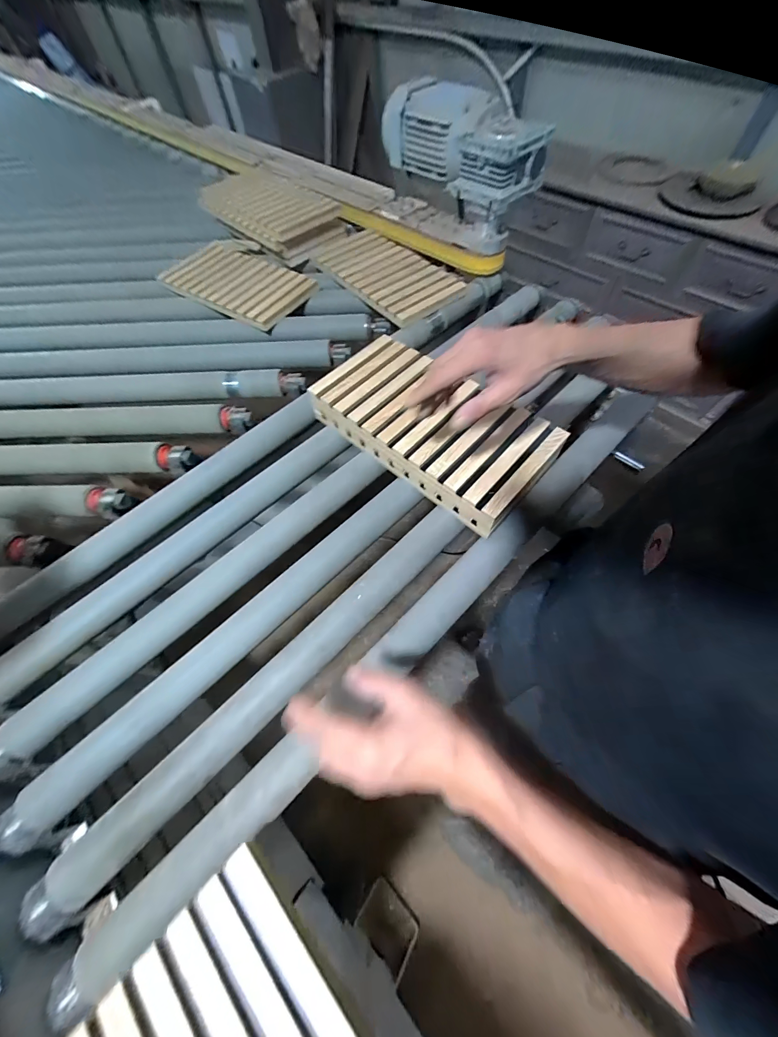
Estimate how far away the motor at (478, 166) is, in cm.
69.1
